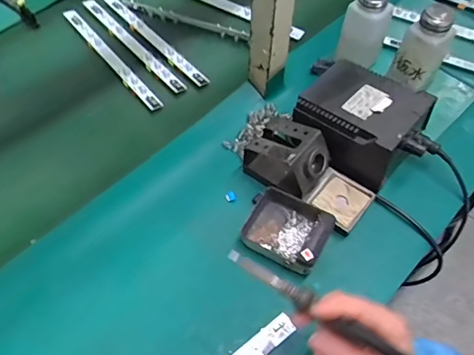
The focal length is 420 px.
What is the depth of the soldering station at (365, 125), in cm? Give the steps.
Edges: (297, 100), (425, 152)
Physical size ~ 18.0 cm
Apparent size = sqrt((425 - 297)**2 + (152 - 100)**2) = 138 px
Distance from the camera = focal length * physical size / apparent size = 420 * 18.0 / 138 = 54.8 cm
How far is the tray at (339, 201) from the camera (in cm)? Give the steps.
Edges: (318, 182), (362, 215)
Physical size ~ 7.0 cm
Apparent size = sqrt((362 - 318)**2 + (215 - 182)**2) = 55 px
Distance from the camera = focal length * physical size / apparent size = 420 * 7.0 / 55 = 53.5 cm
